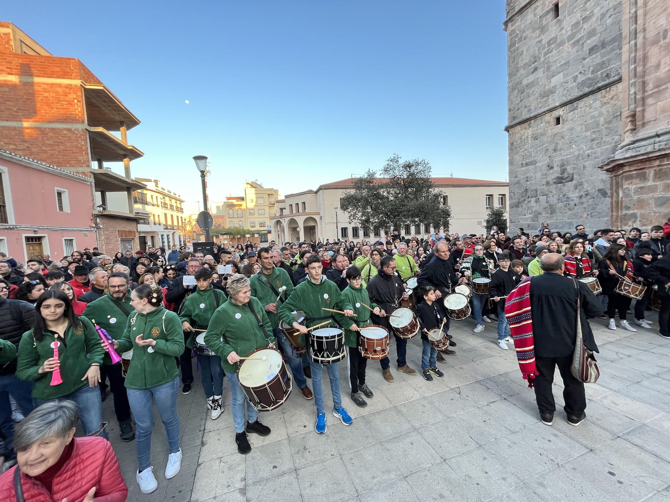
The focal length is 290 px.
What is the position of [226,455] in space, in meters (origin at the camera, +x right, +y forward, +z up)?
(-1.14, 3.02, -2.16)

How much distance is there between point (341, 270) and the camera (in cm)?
671

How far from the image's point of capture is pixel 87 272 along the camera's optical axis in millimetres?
5078

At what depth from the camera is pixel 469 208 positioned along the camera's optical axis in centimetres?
4509

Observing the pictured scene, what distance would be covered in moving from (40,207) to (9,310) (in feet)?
54.5

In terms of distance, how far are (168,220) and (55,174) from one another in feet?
116

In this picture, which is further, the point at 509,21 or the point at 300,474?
the point at 509,21

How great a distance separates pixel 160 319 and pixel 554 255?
14.0 feet

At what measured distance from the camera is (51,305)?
8.36 ft

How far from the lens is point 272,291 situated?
15.1 feet

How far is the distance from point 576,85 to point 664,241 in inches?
333

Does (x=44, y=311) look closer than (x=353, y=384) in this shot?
Yes

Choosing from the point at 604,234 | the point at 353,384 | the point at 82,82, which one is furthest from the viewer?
the point at 82,82

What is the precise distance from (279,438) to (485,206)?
49752 mm

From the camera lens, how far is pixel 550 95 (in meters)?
13.0

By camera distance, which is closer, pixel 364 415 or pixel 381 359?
pixel 364 415

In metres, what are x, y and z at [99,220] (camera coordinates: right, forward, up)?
(-16.23, 19.77, 2.14)

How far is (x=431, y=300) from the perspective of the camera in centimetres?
433

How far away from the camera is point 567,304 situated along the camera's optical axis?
10.1 ft

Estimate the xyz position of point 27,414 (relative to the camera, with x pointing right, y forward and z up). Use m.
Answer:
(-3.43, 3.19, -1.82)

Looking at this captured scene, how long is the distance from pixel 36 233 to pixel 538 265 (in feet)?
68.0

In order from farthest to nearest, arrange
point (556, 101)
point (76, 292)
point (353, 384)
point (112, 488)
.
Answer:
point (556, 101) > point (76, 292) > point (353, 384) > point (112, 488)

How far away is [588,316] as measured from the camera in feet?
10.1
